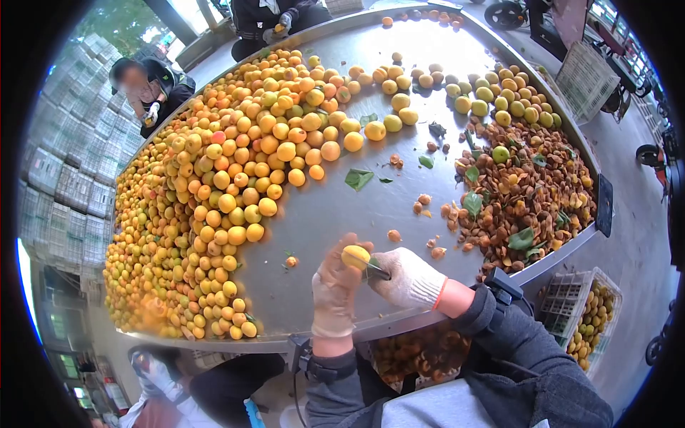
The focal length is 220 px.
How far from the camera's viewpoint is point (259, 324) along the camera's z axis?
45.1 cm

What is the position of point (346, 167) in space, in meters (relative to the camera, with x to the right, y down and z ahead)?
(-0.015, -0.113, 0.497)

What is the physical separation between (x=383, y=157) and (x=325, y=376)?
44.5cm

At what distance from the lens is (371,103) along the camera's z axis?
53.3cm

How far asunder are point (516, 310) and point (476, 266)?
14.1 centimetres

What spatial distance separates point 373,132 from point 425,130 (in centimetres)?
13.3

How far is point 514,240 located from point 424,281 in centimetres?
23.9

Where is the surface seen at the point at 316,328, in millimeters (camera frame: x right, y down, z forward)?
(-51, 159, 278)

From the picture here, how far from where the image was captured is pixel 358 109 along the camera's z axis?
0.53 meters

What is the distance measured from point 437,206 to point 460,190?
0.07 metres

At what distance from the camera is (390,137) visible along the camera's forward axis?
0.49m

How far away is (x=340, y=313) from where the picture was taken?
264 millimetres

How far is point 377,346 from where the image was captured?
0.60 meters

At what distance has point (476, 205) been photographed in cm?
39.4

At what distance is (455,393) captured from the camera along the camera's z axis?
0.22m

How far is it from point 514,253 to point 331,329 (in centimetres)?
36.1

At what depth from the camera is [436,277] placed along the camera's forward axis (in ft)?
0.91

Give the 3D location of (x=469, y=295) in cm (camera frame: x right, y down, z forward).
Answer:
(16.4, 11.2, 26.1)
